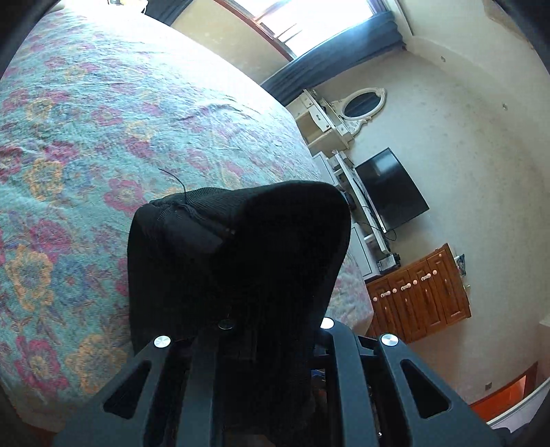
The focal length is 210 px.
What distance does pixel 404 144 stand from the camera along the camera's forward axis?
2.150m

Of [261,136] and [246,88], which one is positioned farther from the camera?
[246,88]

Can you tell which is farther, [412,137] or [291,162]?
[412,137]

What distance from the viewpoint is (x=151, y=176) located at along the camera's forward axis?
0.324m

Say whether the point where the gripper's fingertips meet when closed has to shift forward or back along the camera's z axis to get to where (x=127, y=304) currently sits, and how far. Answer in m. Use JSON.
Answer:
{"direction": "forward", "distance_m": 0.075}

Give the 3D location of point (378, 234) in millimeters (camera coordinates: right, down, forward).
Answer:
(958, 39, 1797)

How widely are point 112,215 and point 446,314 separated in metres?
1.963

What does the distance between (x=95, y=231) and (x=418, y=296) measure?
1905mm

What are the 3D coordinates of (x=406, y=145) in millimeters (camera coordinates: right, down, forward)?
(1647, -1058, 2128)

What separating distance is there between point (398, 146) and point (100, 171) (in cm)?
285.6

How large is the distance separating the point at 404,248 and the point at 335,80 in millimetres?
2916

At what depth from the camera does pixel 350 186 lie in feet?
7.500

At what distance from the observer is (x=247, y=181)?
0.583 m

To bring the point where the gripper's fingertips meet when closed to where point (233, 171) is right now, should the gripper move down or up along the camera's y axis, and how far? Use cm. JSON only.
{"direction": "up", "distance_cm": 19.5}

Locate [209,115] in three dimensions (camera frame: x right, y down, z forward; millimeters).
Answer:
(-215, -374, 589)

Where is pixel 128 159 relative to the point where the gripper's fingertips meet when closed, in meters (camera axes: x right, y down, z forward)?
(-0.263, -0.162, 0.163)

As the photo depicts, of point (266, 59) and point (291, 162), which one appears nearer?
point (291, 162)

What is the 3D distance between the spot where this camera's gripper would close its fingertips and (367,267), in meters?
1.880

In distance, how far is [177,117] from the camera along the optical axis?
0.457 metres

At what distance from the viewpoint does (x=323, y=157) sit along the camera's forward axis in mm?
2419

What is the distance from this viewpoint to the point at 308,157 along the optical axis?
133.5 centimetres

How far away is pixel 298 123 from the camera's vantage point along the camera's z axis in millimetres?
2799

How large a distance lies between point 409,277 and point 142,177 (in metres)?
1.850

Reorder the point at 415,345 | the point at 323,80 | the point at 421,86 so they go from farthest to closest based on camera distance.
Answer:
the point at 323,80 > the point at 421,86 > the point at 415,345

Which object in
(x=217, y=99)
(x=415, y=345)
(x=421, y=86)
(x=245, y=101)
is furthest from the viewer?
(x=421, y=86)

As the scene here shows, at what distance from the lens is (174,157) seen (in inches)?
15.41

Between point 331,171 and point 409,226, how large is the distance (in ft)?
3.584
